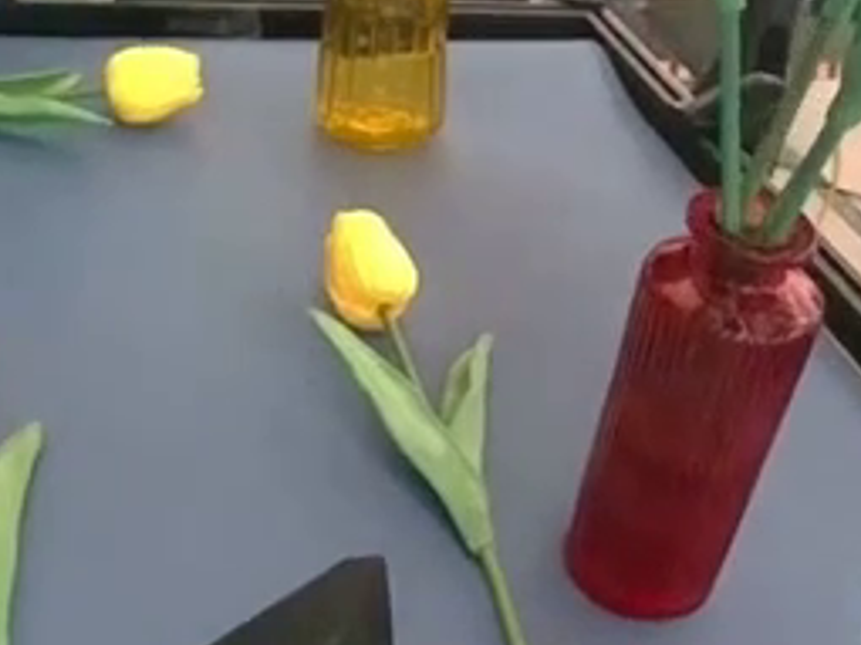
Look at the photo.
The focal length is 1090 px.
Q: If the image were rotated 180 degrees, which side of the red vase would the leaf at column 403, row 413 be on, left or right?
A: Right.
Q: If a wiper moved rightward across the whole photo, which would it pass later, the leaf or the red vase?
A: The red vase.
